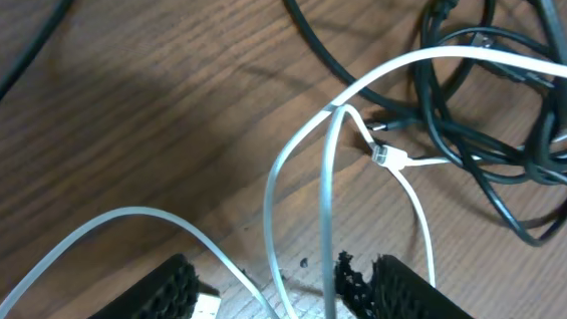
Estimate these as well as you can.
- Say the depth of point (536, 28).
- About 22.1 cm
- What's the range from the camera to point (441, 167)?
- About 18.5 cm
- Tell me the distance from the viewpoint to point (441, 281).
- About 17.4 cm
- What distance is point (215, 43) from the camera at?
- About 16.4 cm
- farther from camera: point (36, 14) or point (438, 299)?
- Point (36, 14)
- At what distance from the camera does point (27, 179) appear?
- About 13.5 cm
- Give me the direct distance from point (438, 299) to point (27, 179).
- About 15.6 cm
- Taking depth into account, what's the distance between point (536, 28) and point (215, 43)?
- About 21.9 cm
